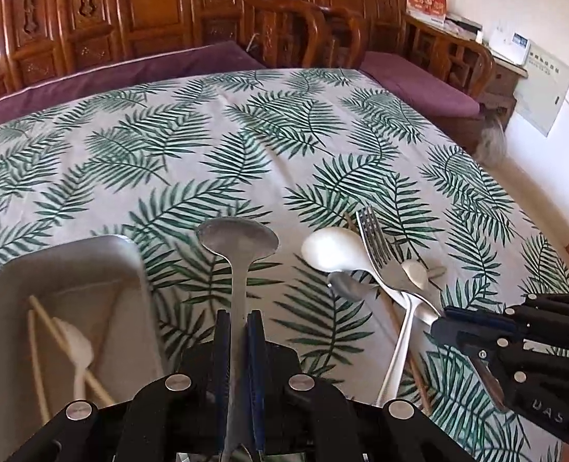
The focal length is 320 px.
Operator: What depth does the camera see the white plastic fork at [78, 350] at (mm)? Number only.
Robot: 188
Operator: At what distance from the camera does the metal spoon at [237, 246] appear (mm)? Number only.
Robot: 155
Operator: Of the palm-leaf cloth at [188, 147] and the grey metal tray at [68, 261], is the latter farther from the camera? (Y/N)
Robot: N.
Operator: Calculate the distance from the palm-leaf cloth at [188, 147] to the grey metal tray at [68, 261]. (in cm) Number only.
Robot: 22.4
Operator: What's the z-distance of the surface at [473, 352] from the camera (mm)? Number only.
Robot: 152
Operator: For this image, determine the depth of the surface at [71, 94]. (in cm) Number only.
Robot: 72.5
